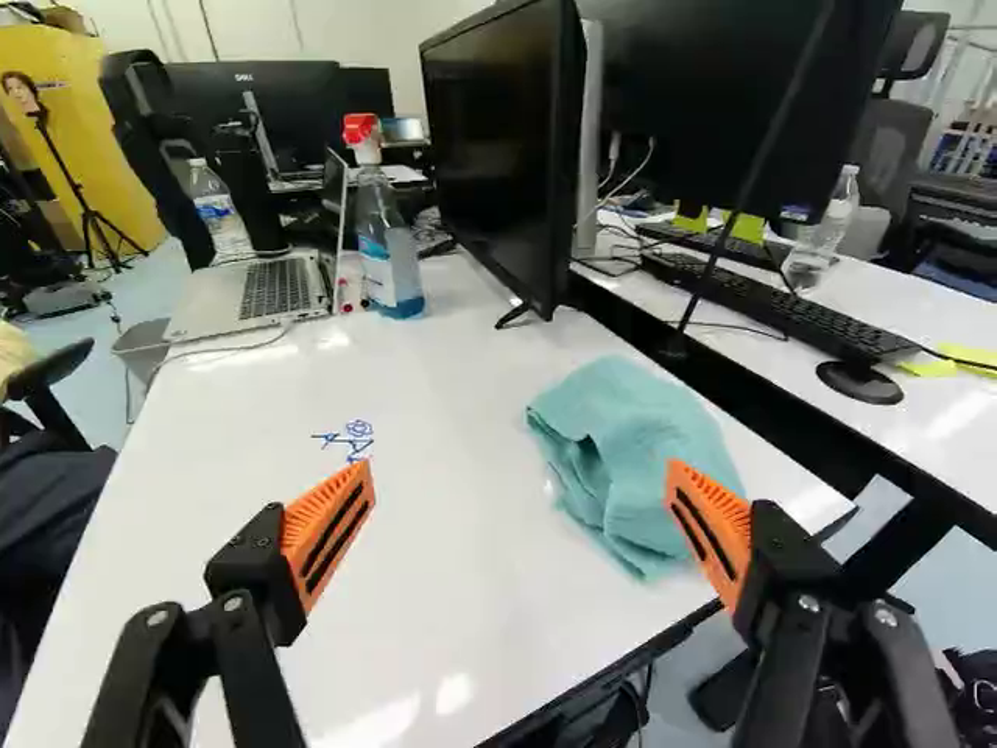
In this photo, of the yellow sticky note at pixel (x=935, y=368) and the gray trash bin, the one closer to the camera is the yellow sticky note.
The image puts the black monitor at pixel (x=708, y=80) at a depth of 0.548 metres.
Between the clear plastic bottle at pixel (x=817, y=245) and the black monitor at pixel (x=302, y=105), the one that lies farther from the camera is the black monitor.
